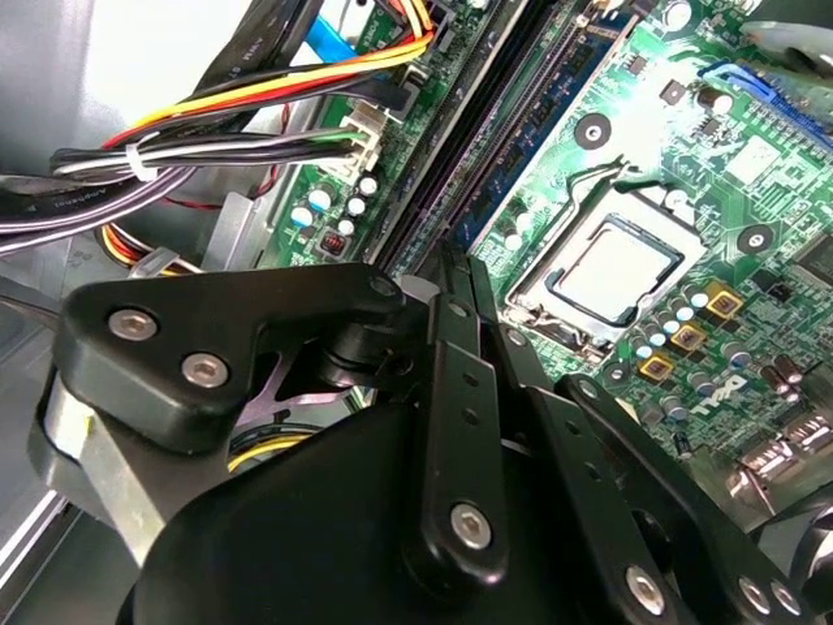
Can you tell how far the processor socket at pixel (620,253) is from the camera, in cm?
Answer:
18.8
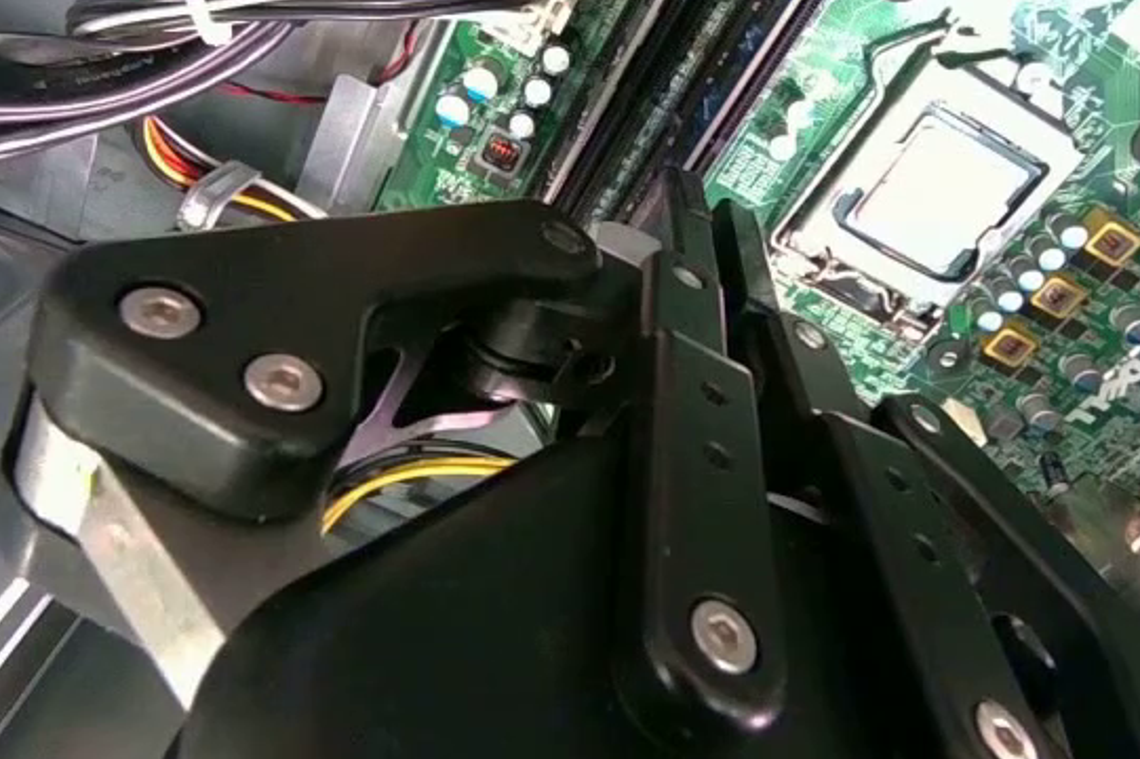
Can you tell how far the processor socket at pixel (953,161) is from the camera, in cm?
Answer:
19.5
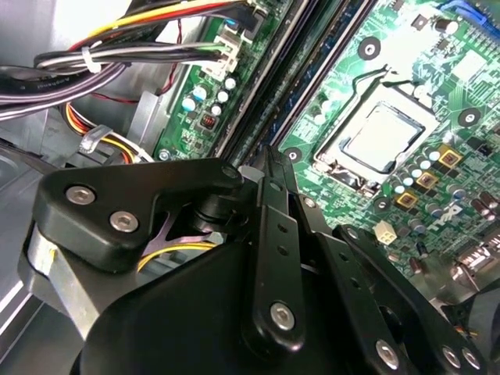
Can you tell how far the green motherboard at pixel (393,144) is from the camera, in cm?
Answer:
18.8
